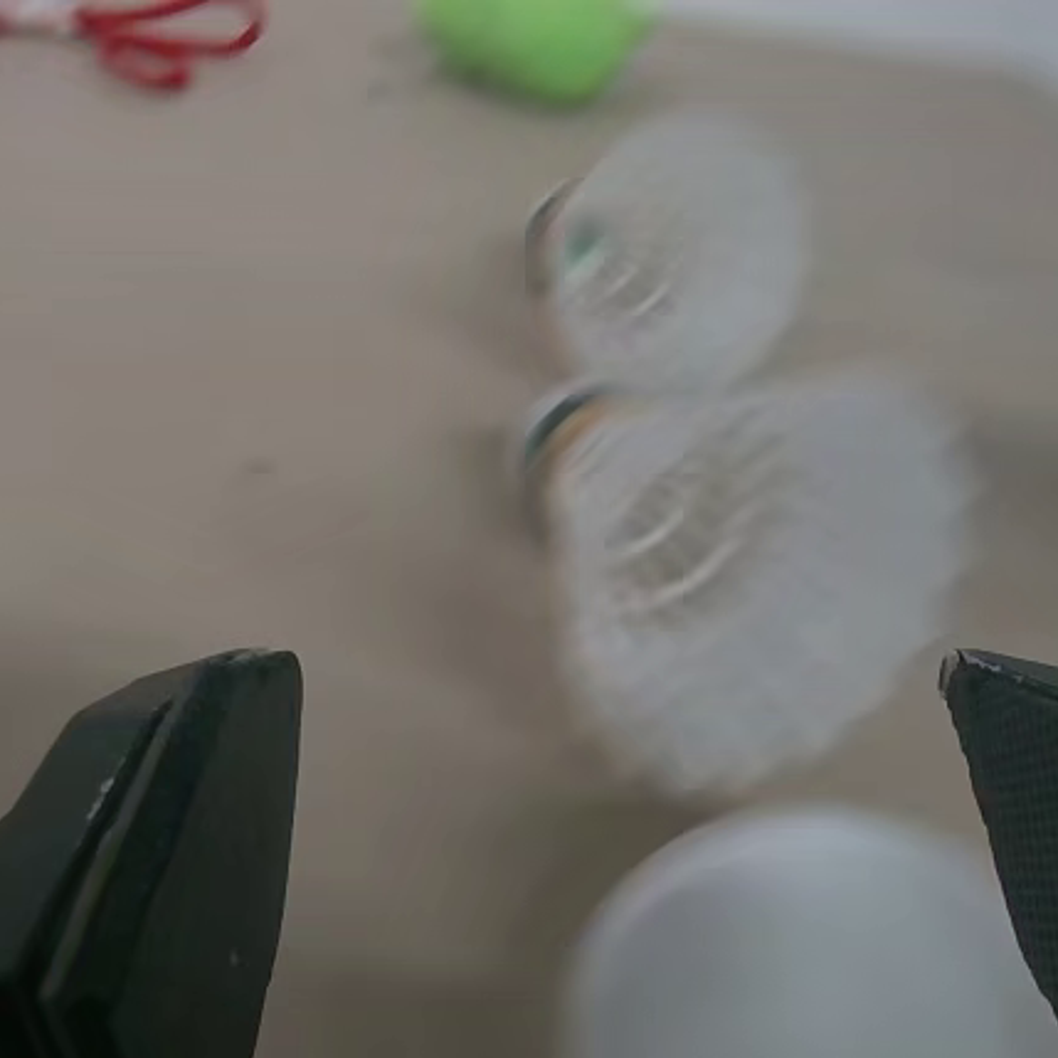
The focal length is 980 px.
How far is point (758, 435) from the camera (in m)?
0.166
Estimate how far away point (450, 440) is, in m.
0.217
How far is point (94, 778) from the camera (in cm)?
6.7
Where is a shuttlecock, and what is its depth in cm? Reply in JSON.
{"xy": [758, 543], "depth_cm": 15.9}
